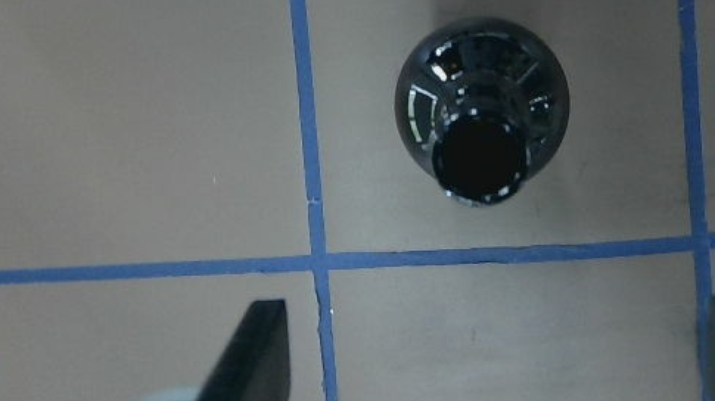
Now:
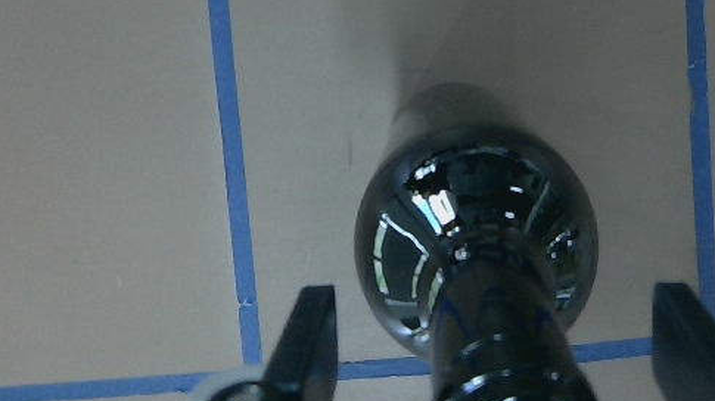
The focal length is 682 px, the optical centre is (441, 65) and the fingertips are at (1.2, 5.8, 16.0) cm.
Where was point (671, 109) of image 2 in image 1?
[663, 46]
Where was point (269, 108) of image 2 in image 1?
[333, 42]
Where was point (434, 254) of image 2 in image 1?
[442, 96]
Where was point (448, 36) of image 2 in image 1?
out of view
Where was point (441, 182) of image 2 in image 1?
[454, 55]
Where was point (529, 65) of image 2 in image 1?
[544, 7]
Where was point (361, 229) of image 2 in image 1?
[399, 103]
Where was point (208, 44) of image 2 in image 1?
out of view
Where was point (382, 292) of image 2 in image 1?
[418, 141]
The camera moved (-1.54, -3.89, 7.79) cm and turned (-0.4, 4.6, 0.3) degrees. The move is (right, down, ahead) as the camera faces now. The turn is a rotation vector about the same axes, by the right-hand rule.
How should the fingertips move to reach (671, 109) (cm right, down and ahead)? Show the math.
Same point in image 1: (663, 46)
Lens distortion: small
With the camera's turn undone = (663, 46) rotated by (0.4, -4.6, -0.3) degrees = (604, 41)
Parallax in y = 41 - 109 = -68 px
Pixels from centre = 41 - 65 = -24 px
Depth = (focal length * move down - pixels from centre * move ahead) / parallax = (682 * (-3.89) - (-24) * 7.79) / (-68) = (-2652.98 - (-186.96)) / (-68) = -2466.02 / (-68) = 36.3 cm
Right of the camera = (x - centre x) * depth / focal length = (671 - 441) * 36.3 / 682 = 12.2 cm
Down from the camera = (y - centre y) * depth / focal length = (109 - 65) * 36.3 / 682 = 2.3 cm
From the fingertips = (right, down, depth) - fingertips = (12.2, 2.3, 36.3) - (1.2, 5.8, 16.0) = (11.0, -3.5, 20.3) cm
Would closing now pinch that exact spot? no
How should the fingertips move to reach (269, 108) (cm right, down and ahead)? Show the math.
Same point in image 1: (333, 42)
Lens distortion: small
With the camera's turn undone = (333, 42) rotated by (0.4, -4.6, -0.3) degrees = (276, 38)
Parallax in y = 38 - 108 = -70 px
Pixels from centre = 38 - 65 = -27 px
Depth = (focal length * move down - pixels from centre * move ahead) / parallax = (682 * (-3.89) - (-27) * 7.79) / (-70) = (-2652.98 - (-210.33)) / (-70) = -2442.65 / (-70) = 34.9 cm
Right of the camera = (x - centre x) * depth / focal length = (269 - 441) * 34.9 / 682 = -8.8 cm
Down from the camera = (y - centre y) * depth / focal length = (108 - 65) * 34.9 / 682 = 2.2 cm
From the fingertips = (right, down, depth) - fingertips = (-8.8, 2.2, 34.9) - (1.2, 5.8, 16.0) = (-10.0, -3.6, 18.9) cm
Would closing now pinch that exact spot? no
